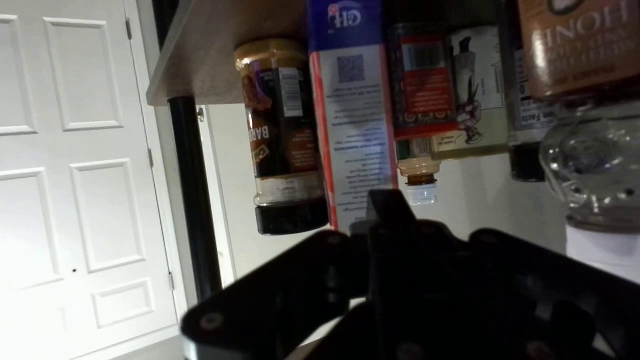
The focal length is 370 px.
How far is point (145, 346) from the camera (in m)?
2.132
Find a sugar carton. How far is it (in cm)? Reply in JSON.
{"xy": [354, 125], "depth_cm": 19.3}
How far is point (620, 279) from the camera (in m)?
0.101
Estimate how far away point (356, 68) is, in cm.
19.3
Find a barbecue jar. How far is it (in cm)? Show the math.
Pixel: (282, 135)
Opposite edges: (268, 37), (294, 233)
Size in pixels = √((294 - 268)² + (233 - 37)²) = 198 px
True size ≈ 13.7 cm
Distance from the camera = focal length · true size / size in pixels = 370 · 13.7 / 198 = 25.6 cm
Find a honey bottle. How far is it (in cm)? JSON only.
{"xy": [594, 150], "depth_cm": 12.7}
